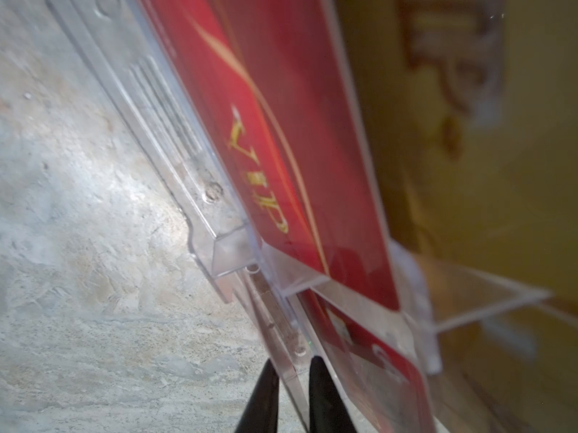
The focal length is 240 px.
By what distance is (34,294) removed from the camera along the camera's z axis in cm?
11.3

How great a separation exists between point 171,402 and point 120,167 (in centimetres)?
14.1

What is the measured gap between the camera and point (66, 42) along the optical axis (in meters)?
0.081

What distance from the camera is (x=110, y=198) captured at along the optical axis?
0.100 metres

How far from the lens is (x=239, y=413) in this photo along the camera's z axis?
0.524 feet

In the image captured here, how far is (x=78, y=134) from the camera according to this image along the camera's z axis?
91mm

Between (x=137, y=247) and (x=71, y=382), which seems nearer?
(x=137, y=247)

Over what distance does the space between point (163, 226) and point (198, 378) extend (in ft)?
0.315

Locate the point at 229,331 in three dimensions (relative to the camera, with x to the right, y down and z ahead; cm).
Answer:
(-3.3, 6.0, 13.2)

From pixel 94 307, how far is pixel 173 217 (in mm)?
63

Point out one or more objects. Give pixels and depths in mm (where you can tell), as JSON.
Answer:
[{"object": "credit cards", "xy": [293, 112]}, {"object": "rack", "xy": [165, 123], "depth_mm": 92}]

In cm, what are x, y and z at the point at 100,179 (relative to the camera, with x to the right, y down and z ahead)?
(-7.4, -1.4, 9.7)

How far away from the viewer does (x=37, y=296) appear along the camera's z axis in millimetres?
113

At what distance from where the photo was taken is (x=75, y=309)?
117 mm

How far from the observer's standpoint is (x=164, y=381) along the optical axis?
0.465 ft

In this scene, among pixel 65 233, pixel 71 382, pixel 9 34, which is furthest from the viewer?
pixel 71 382

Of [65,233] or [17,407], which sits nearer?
[65,233]

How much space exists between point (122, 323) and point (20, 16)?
0.118 meters
